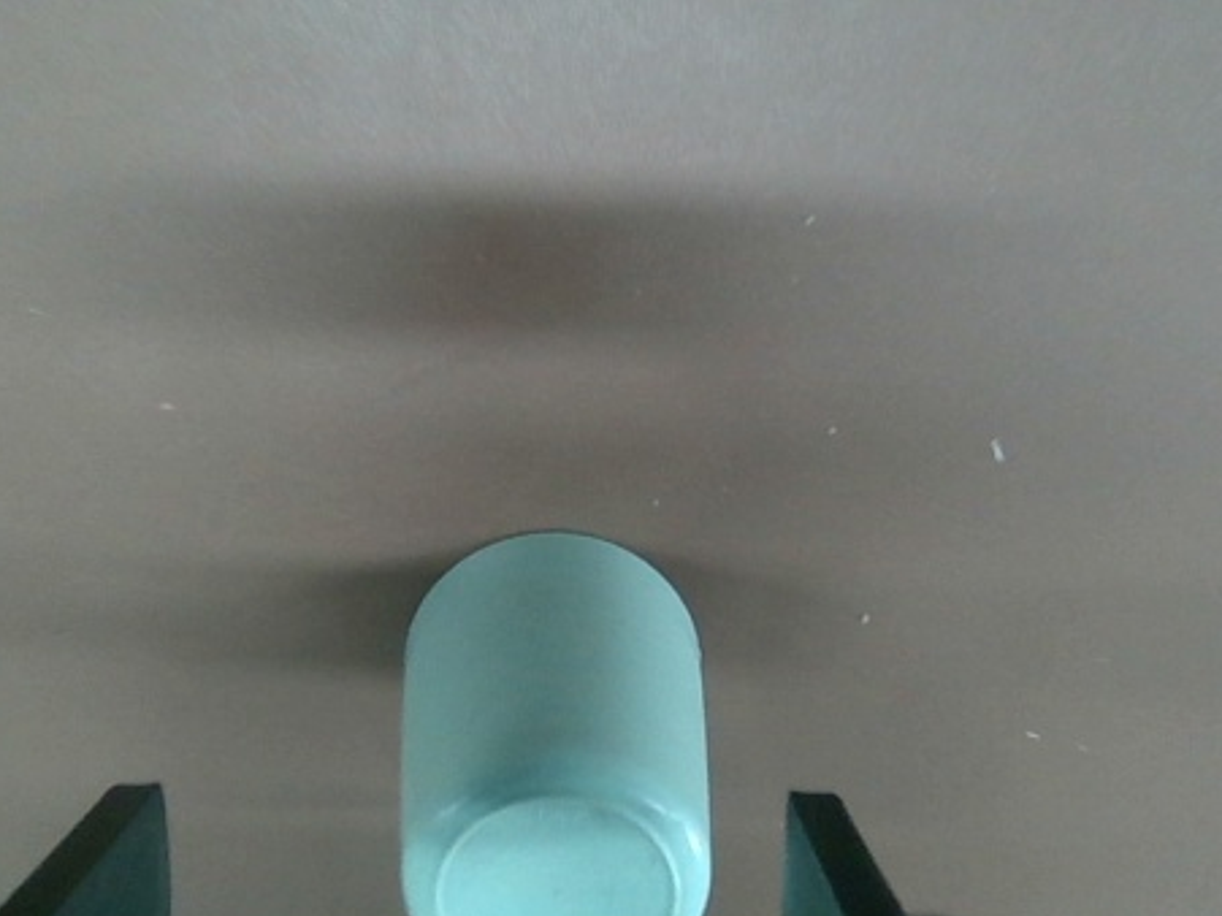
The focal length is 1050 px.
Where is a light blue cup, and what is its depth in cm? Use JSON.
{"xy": [559, 836], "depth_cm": 17.4}
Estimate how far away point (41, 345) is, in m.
0.24
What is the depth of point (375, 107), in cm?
22.7
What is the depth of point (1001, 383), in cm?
24.4
